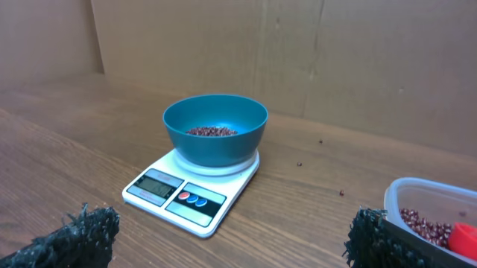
on the wrist cam picture how far up or down is the red scoop near (463, 238) from where the fingers aim
(Unit: cm)
Answer:
Down by 14.1 centimeters
Say whether the scale near (188, 193) is less than 14 centimeters from the pincer tips.
Answer:
No
does the bowl near (232, 112) fall within 20 centimeters of gripper tips
Answer:
No
Is the red scoop near (463, 238) leftwards compared to the claw?
Answer:
No
If the end effector travels 29 centimeters straight along where it's pointed, does it stop short of the red scoop near (463, 238)?
Answer:
No
